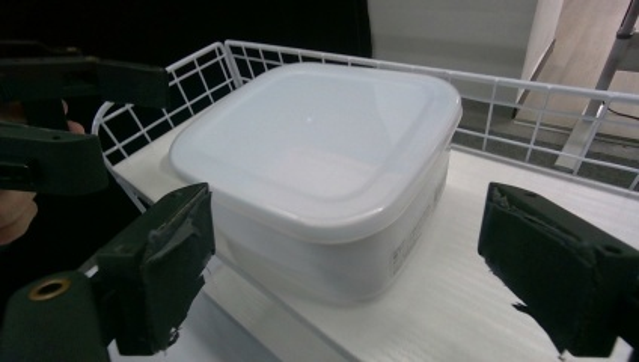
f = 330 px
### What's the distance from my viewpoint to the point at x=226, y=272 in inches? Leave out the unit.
16.1

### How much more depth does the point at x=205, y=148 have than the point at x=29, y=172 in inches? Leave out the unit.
1.8

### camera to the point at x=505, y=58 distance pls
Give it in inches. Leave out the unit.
63.5

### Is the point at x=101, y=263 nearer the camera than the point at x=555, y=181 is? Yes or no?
Yes.

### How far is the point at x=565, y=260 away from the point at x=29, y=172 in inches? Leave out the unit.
6.5

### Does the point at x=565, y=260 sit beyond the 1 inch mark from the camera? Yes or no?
Yes.

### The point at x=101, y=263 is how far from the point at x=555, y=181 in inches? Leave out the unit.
8.5

